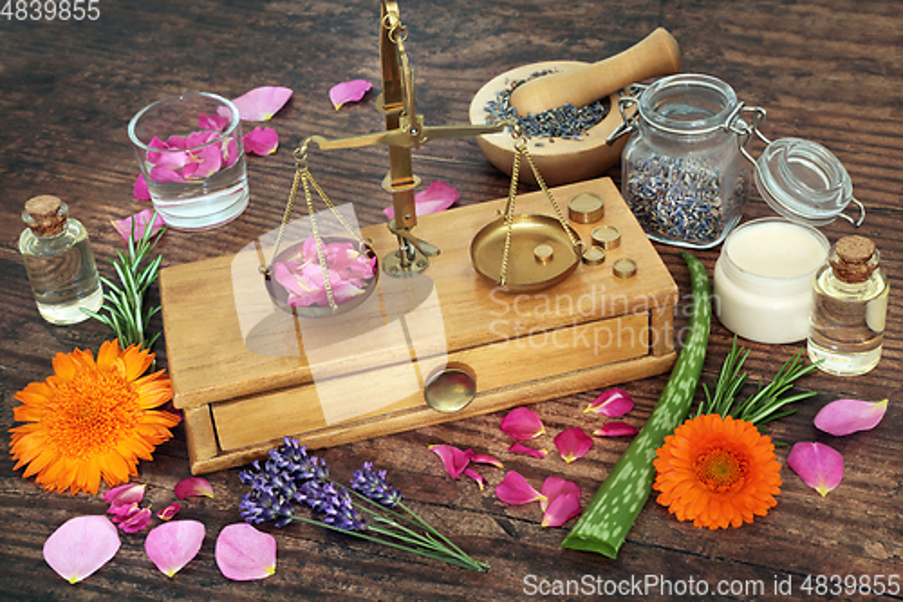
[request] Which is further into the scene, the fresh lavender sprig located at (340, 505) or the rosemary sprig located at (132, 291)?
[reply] the rosemary sprig
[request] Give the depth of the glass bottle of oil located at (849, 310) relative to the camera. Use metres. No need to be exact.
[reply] about 0.61 m
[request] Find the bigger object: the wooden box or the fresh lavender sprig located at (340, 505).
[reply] the wooden box
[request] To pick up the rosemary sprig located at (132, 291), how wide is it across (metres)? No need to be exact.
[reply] about 0.03 m
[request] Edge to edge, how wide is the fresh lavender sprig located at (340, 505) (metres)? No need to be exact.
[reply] about 0.03 m
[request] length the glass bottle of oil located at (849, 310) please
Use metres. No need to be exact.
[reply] about 0.06 m
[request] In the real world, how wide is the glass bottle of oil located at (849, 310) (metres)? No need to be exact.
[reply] about 0.03 m
